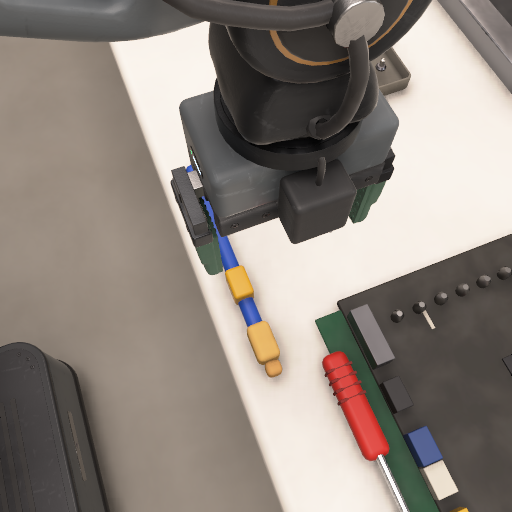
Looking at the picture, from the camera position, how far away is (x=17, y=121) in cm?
153.5

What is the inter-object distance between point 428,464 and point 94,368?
96.2 centimetres

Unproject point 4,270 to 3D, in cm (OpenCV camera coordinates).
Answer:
(-68.5, 4.0, 132.4)

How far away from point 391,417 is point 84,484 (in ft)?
2.37

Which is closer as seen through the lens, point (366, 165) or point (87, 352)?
point (366, 165)

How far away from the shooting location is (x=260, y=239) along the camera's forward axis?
1.826 ft

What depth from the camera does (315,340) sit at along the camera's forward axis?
1.665 feet

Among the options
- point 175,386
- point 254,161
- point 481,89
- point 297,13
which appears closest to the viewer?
point 297,13

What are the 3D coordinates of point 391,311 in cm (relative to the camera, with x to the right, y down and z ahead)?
(14.3, 5.8, 51.2)

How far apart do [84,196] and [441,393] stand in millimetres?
1205

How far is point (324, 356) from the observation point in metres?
0.50

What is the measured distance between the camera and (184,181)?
0.27m

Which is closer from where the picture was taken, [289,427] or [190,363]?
[289,427]

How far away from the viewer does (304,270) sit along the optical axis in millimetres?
540

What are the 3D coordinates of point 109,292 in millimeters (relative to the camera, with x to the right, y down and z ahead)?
(-391, 97, 1297)

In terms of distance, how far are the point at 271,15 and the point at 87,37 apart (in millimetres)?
51

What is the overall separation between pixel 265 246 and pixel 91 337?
2.776 ft

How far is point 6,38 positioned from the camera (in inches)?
66.36

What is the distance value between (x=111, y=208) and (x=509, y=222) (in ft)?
3.62

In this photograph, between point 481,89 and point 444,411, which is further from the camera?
point 481,89

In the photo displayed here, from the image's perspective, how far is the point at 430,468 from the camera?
0.44 meters

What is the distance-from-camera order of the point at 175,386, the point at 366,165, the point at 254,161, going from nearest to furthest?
the point at 254,161 < the point at 366,165 < the point at 175,386

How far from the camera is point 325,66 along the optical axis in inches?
6.39
